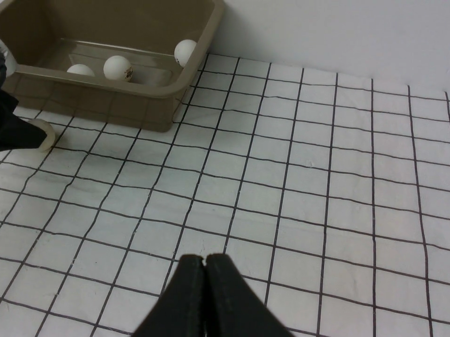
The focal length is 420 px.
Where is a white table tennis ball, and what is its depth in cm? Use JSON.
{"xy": [117, 69], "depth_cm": 58.7}
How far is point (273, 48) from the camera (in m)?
0.620
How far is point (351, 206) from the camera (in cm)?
46.1
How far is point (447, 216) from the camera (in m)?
0.449
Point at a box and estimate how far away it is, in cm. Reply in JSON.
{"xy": [59, 33], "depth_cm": 67.8}
